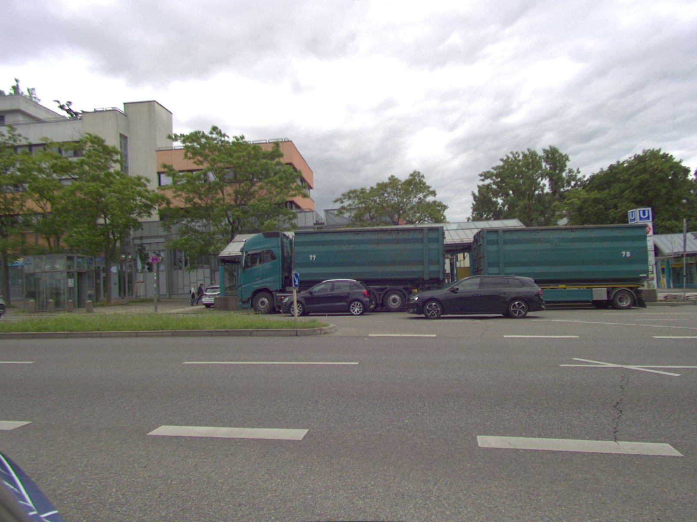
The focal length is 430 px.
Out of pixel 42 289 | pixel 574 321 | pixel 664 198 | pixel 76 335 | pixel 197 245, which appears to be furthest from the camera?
pixel 664 198

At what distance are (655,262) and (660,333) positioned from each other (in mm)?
11575

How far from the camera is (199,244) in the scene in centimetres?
3776

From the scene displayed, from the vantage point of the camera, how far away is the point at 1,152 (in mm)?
32659

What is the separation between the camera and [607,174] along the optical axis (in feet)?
191

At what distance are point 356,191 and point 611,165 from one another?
42846mm

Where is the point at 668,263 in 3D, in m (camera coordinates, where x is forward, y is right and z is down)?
(18.47, 13.85, 0.12)

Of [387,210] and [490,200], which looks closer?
[387,210]

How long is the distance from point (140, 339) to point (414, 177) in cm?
2643

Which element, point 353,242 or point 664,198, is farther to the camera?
point 664,198

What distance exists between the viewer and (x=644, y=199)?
50.5 metres

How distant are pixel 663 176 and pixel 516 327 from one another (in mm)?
50198

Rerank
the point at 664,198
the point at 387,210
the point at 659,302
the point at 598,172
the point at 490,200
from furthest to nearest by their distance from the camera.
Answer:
the point at 490,200
the point at 598,172
the point at 664,198
the point at 387,210
the point at 659,302

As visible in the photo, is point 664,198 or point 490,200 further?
point 490,200

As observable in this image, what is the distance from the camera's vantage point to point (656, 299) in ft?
60.3

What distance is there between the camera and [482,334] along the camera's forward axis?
966 cm

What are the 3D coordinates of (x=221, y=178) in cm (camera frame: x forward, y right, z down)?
(3420, -990, -627)

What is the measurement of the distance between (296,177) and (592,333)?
30190 millimetres

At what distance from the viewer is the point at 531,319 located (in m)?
13.2

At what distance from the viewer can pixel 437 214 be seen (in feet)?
107

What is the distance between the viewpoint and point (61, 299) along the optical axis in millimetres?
28282

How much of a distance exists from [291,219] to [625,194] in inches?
1641

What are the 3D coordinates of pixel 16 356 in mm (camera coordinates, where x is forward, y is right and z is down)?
(8717, -6532, 1821)
